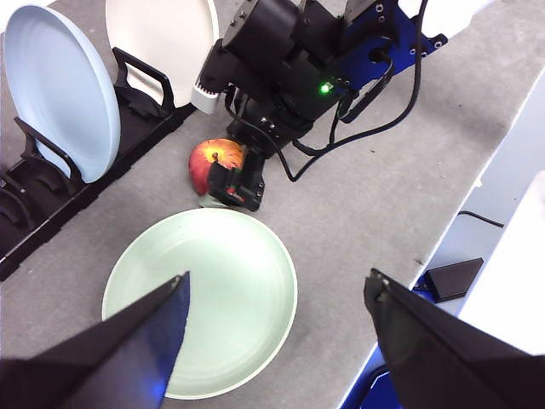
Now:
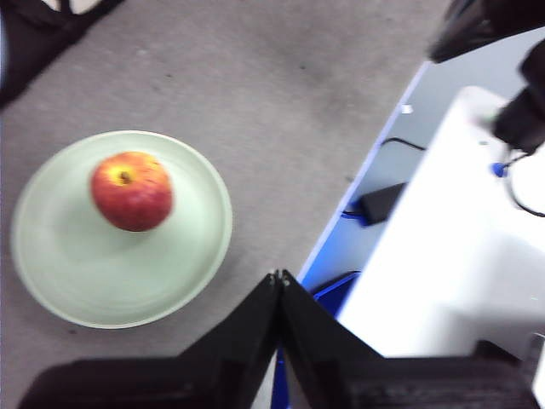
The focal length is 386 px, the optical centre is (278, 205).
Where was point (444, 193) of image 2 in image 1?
[525, 284]
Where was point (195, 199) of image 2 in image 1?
[264, 273]
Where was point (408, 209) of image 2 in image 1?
[484, 298]
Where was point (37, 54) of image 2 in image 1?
[139, 137]
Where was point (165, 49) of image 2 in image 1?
hidden
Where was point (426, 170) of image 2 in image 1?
[503, 258]
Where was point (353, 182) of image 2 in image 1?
[423, 265]
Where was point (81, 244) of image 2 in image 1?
hidden
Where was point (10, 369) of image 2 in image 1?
out of view
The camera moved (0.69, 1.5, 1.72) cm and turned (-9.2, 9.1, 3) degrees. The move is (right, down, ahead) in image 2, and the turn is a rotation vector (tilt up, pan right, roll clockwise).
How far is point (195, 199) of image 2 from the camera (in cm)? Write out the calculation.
Match in image 1: (264, 273)
Lens distortion: small
With the camera's turn undone = (264, 273) rotated by (9.2, -9.1, -3) degrees = (204, 213)
Parallax in y = 213 − 199 = 14 px
Pixels from centre = 213 − 205 = 8 px
Depth = (focal length × move down − pixels from centre × move ahead) ÷ parallax = (386 × 1.5 − 8 × 1.72) ÷ 14 = (579 − 13.76) ÷ 14 = 565.24 ÷ 14 = 40.4 cm
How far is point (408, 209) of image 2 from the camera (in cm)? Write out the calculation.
Match in image 1: (484, 298)
Lens distortion: small
With the camera's turn undone = (484, 298) rotated by (9.2, -9.1, -3) degrees = (410, 222)
Parallax in y = 222 − 209 = 13 px
Pixels from centre = 222 − 205 = 17 px
Depth = (focal length × move down − pixels from centre × move ahead) ÷ parallax = (386 × 1.5 − 17 × 1.72) ÷ 13 = (579 − 29.24) ÷ 13 = 549.76 ÷ 13 = 42.3 cm
